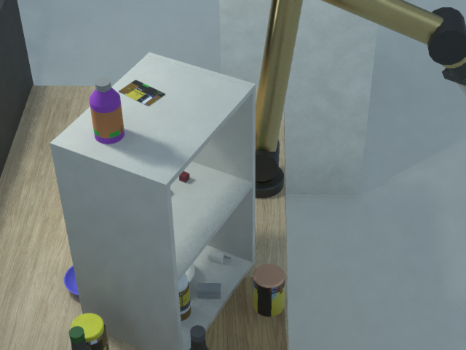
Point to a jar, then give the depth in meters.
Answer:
[92, 330], 1.895 meters

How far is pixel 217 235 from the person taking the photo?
86.92 inches

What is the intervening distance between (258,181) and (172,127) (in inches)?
25.73

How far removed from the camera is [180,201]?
1985mm

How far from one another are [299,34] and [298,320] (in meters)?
0.979

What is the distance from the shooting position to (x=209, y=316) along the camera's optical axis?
2076 millimetres

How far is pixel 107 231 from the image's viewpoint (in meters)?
1.809

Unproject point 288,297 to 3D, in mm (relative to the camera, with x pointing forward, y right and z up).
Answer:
(3115, 196, -431)

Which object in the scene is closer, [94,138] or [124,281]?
[94,138]

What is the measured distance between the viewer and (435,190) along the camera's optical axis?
352.8cm

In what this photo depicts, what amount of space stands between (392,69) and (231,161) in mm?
2323

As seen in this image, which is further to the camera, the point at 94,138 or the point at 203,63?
the point at 203,63

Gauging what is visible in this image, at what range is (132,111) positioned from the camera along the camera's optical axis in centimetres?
180.0

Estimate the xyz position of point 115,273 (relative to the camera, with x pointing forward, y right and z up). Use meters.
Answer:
(1.889, -0.251, -0.210)

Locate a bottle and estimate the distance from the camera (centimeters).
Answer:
(106, 112), 167.1 centimeters

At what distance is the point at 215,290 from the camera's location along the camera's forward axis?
2100 millimetres

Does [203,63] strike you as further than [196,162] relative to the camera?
Yes

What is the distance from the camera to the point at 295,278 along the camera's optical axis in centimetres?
318.5

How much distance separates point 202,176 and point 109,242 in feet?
1.039
